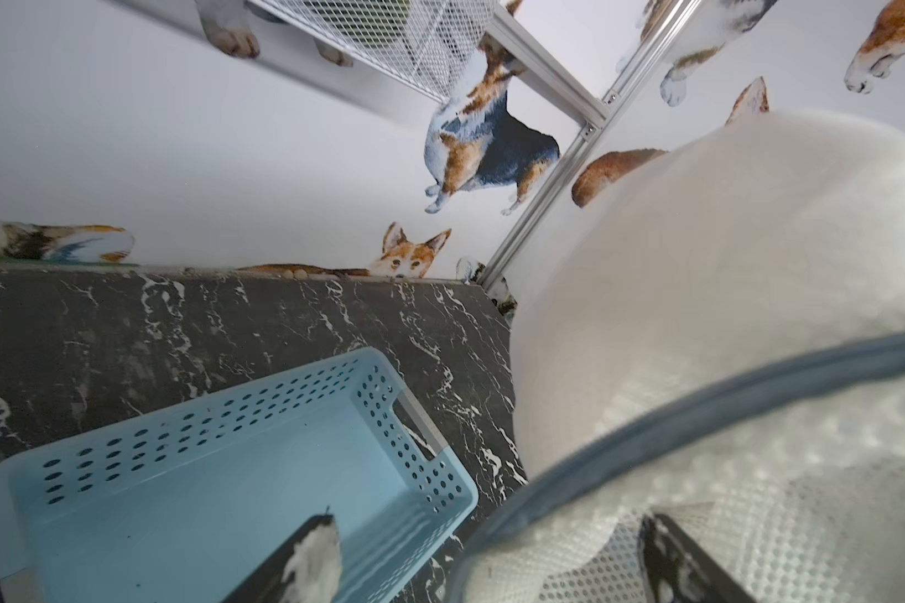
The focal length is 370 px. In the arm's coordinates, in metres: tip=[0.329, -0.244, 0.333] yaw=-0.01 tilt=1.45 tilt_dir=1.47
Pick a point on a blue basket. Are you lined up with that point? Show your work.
Blue basket: at (133, 517)
Going straight down, the gripper lands: below the picture
Offset right in the picture: about -0.127 m
Offset up in the picture: about 0.106 m
Picture right, in the arm's axes = (cos(yaw), sin(yaw)) = (cos(-0.01), sin(-0.01)) = (1.000, -0.010)
Picture up, in the arm's axes = (-sin(yaw), cos(yaw)) = (0.010, 1.000)
Move = offset right * picture right + offset up * picture up = -0.127 * (1.000, -0.010) + 0.106 * (0.010, 1.000) = (-0.126, 0.107) m
Target = tip + move = (0.329, -0.244) + (-0.126, 0.107) = (0.203, -0.137) m
Length of the move = sqrt((-0.126)^2 + 0.107^2) = 0.165 m
Lined up (within 0.02 m)? 0.165 >= 0.02, so no
